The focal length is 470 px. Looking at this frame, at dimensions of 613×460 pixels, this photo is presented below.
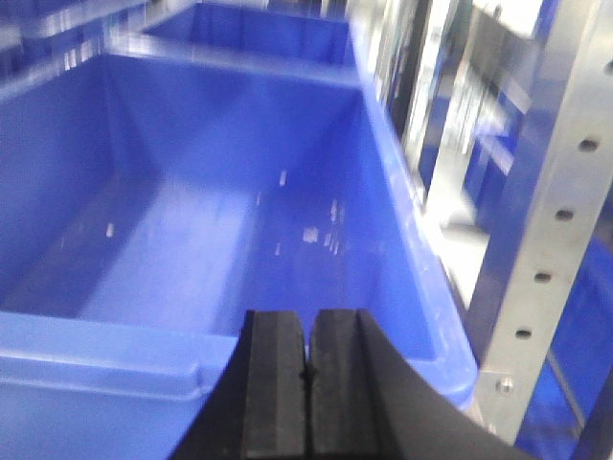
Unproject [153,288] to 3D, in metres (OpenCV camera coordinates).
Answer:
(-0.149, 0.073, 0.466)

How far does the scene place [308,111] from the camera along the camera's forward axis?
0.597 metres

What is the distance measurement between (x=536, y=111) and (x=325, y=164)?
0.325 metres

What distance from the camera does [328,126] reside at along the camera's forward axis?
1.983ft

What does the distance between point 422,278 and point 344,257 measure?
28.9 centimetres

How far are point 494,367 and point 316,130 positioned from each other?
350 millimetres

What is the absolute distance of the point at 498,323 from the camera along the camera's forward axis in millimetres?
365

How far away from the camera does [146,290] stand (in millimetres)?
463

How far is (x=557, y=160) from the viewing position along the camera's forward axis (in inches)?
12.45

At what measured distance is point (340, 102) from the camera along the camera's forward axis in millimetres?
590

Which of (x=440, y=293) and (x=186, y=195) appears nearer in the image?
(x=440, y=293)

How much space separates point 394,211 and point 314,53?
75.2 cm

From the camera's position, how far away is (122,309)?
439 millimetres

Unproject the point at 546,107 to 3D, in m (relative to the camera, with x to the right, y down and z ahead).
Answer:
(0.160, -0.071, 0.319)

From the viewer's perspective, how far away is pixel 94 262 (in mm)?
487

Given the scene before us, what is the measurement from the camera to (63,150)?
500mm

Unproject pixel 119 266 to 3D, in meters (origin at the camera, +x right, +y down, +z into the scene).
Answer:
(-0.190, 0.053, 0.487)

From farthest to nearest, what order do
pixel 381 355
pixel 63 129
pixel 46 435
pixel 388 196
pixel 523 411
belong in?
pixel 63 129 → pixel 523 411 → pixel 388 196 → pixel 46 435 → pixel 381 355

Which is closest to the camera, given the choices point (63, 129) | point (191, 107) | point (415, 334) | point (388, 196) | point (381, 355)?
point (381, 355)

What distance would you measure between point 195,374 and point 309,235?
0.390 meters

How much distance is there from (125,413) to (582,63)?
315mm

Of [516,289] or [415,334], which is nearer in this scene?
[415,334]

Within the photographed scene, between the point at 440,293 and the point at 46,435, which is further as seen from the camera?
the point at 440,293
